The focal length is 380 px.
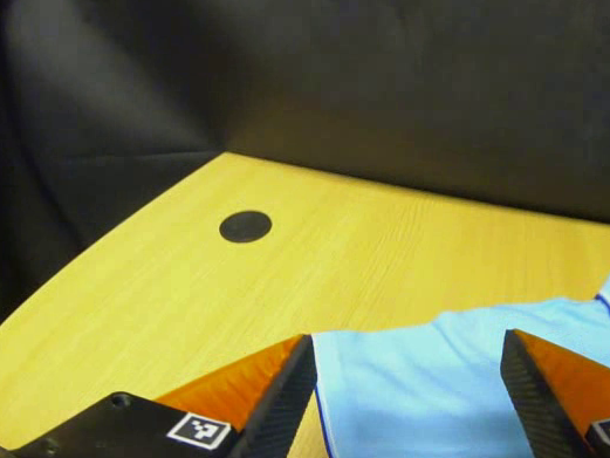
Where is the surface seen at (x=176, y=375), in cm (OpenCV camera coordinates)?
(-9.9, 11.9, 24.1)

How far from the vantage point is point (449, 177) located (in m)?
0.362

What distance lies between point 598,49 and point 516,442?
1.120ft

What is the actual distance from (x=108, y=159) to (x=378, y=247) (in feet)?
1.411

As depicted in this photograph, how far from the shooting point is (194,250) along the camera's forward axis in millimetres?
351

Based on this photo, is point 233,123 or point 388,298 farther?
point 233,123

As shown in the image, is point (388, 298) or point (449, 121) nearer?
point (388, 298)

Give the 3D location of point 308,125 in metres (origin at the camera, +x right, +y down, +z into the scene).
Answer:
(0.001, -0.123, 0.387)

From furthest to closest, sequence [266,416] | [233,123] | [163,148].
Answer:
1. [163,148]
2. [233,123]
3. [266,416]

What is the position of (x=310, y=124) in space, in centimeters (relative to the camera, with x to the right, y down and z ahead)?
(0.3, -12.4, 38.6)

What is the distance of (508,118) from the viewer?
0.937 ft

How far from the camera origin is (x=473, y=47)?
0.829 ft

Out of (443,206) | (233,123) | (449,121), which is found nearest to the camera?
(449,121)

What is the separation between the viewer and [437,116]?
317 millimetres

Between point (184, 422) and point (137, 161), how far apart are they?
1.617ft

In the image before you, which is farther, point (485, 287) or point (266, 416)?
point (485, 287)

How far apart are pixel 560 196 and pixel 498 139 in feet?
0.337

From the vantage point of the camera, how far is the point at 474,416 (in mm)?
187

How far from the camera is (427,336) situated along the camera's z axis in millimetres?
245

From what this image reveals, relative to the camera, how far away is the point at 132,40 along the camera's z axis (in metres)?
0.384

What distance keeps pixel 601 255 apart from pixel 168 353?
1.290 feet

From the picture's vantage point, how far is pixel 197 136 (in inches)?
18.46

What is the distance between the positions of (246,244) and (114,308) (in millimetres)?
146
